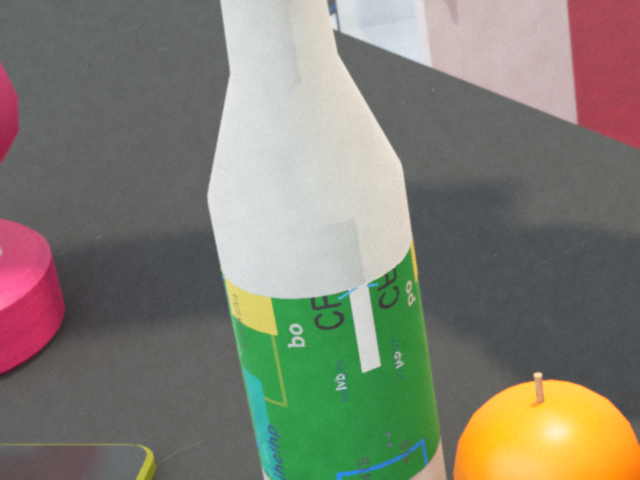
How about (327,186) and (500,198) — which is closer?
(327,186)

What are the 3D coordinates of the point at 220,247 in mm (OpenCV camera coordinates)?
(-30, 2, 533)

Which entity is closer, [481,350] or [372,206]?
[372,206]

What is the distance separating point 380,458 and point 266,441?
38mm

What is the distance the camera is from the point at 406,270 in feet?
1.755

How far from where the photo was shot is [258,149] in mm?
508

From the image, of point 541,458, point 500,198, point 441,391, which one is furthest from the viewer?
point 500,198

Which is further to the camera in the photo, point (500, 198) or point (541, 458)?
point (500, 198)

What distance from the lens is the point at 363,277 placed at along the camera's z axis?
0.521m

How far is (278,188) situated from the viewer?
0.508m

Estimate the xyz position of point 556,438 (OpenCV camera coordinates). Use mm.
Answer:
(73, 62, 545)

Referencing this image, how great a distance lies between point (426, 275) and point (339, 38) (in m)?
0.282

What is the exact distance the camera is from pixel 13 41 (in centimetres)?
107.2

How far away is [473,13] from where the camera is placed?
7.057 ft

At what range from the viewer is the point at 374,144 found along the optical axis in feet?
1.700

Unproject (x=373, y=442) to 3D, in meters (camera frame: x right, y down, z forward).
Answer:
(0.017, 0.063, 0.546)

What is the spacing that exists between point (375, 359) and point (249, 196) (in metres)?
0.066

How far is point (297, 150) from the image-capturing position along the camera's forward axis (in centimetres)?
50.5

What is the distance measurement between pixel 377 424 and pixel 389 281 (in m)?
0.048

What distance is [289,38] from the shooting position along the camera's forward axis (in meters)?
0.496

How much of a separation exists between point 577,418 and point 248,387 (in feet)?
0.341

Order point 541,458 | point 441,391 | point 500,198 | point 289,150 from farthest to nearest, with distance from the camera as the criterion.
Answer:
1. point 500,198
2. point 441,391
3. point 541,458
4. point 289,150

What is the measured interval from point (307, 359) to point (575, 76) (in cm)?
248.3
